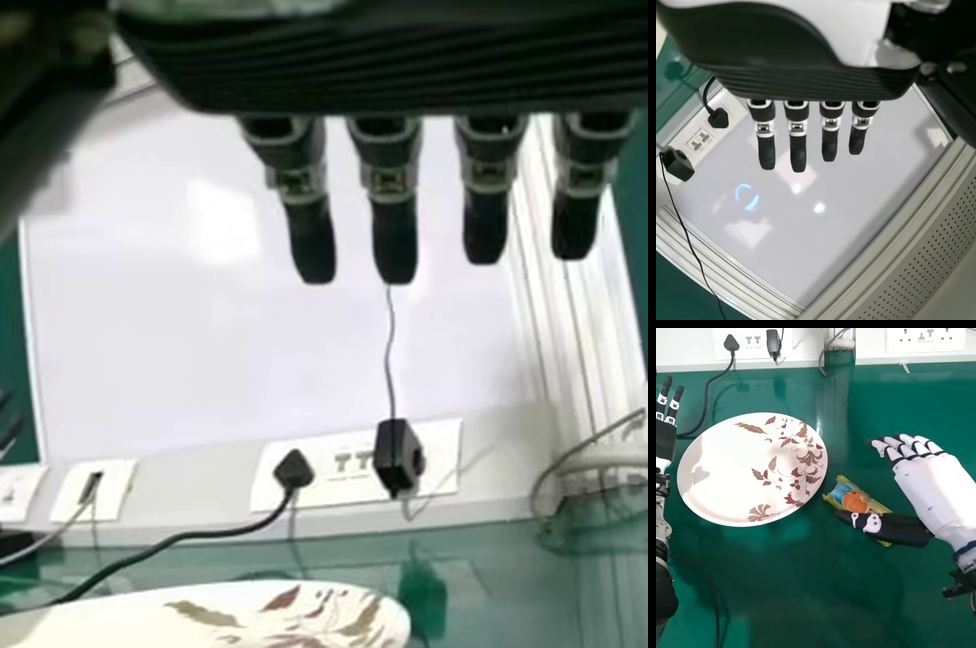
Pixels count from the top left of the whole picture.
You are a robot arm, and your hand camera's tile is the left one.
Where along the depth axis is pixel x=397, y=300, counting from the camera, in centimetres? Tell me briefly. From where the picture was taken, pixel x=397, y=300 is about 75.0 centimetres away.
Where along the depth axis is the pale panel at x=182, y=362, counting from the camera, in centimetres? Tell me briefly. From where the picture was taken, the pale panel at x=182, y=362 is about 84.6 centimetres away.
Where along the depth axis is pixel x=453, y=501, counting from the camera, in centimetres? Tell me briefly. From where the picture was taken, pixel x=453, y=501 is about 63.3 centimetres away.
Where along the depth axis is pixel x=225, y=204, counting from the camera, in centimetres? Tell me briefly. From where the picture was taken, pixel x=225, y=204 is about 83.6 centimetres away.
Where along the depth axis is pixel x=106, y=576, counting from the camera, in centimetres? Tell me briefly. From where the picture was taken, pixel x=106, y=576 is about 63.7 centimetres away.
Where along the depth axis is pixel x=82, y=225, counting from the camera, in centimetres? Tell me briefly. From where the picture was taken, pixel x=82, y=225 is about 92.2 centimetres away.
